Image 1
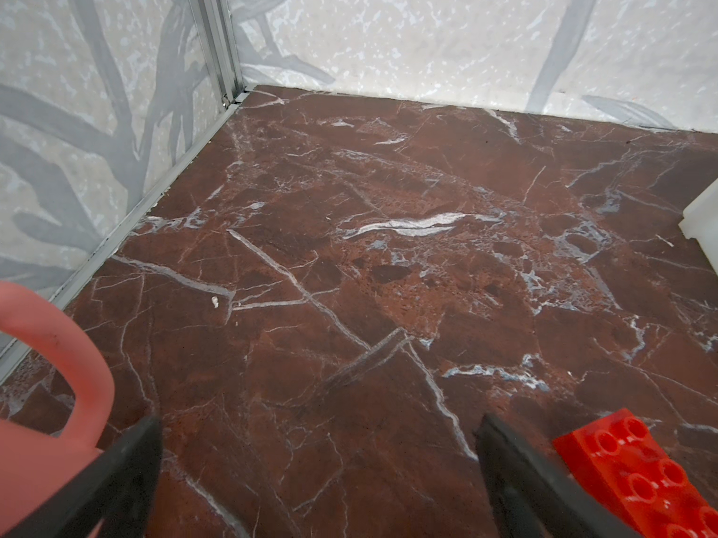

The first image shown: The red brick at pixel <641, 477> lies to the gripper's right.
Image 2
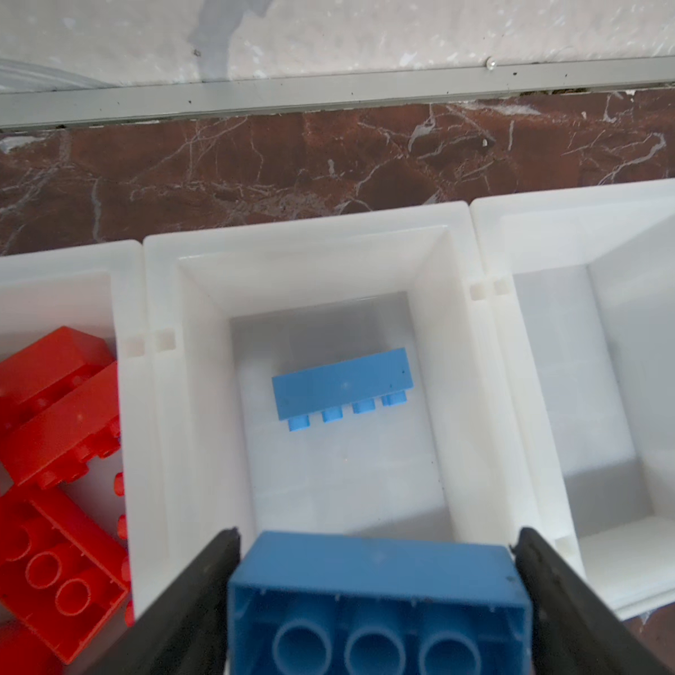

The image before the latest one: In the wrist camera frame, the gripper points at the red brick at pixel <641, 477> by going down.
